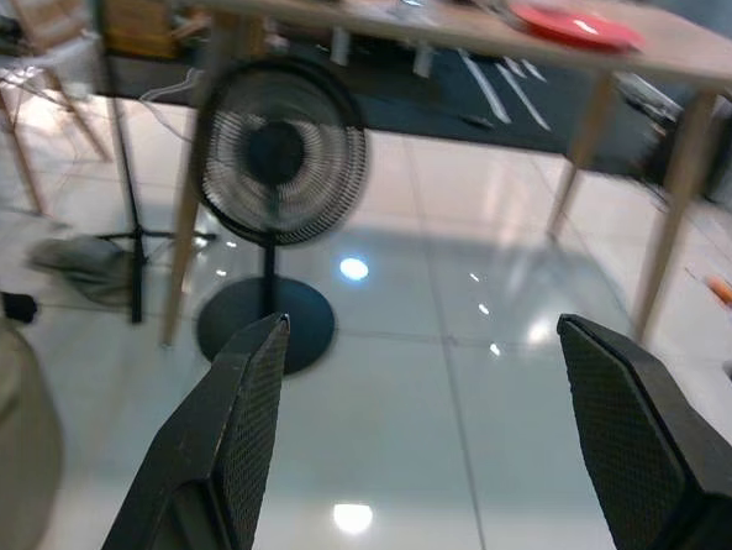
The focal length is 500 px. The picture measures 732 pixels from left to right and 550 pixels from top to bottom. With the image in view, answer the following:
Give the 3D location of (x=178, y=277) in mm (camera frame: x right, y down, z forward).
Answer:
(-354, 5, 947)

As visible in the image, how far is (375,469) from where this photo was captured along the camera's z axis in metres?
0.89

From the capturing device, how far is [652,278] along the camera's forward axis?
997mm

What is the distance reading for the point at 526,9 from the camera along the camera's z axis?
791mm

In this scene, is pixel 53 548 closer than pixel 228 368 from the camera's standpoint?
No

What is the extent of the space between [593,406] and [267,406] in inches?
2.34

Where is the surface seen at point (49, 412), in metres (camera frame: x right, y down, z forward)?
(-0.480, 0.208, 0.763)

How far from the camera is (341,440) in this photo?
3.027 ft

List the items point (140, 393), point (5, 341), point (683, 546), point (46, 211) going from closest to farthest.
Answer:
point (683, 546) < point (5, 341) < point (140, 393) < point (46, 211)

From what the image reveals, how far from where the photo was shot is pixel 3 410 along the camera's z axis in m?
0.59

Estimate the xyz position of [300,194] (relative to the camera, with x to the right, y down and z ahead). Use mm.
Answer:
(-111, -136, 850)

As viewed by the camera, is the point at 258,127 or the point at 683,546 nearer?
the point at 683,546

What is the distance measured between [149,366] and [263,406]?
99.4cm

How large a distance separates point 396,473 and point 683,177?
2.444 feet

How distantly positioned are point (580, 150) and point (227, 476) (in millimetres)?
1426

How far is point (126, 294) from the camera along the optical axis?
3.617ft

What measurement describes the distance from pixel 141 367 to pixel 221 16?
0.65 m

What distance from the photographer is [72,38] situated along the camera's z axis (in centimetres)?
118.8

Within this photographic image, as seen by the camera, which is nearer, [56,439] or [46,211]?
[56,439]

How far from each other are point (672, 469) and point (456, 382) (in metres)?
1.02

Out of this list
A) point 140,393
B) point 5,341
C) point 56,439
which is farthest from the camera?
point 140,393

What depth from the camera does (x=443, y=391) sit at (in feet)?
3.41

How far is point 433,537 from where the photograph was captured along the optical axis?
823 mm
